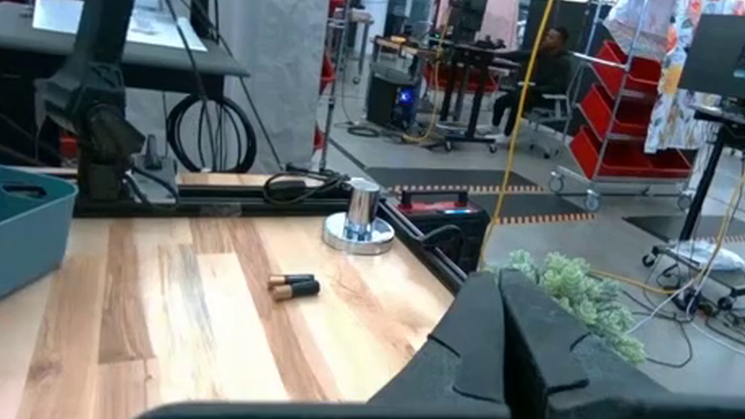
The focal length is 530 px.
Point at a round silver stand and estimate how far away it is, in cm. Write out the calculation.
Location: (357, 233)
Edges: (349, 251), (379, 190)
Size in the image = √((379 - 349)² + (251 - 190)²) = 68 px
True size ≈ 9.1 cm
Depth = focal length · true size / size in the image = 530 · 9.1 / 68 = 70.9 cm
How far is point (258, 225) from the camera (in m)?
0.706
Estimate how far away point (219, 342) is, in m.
0.463
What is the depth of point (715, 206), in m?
3.981
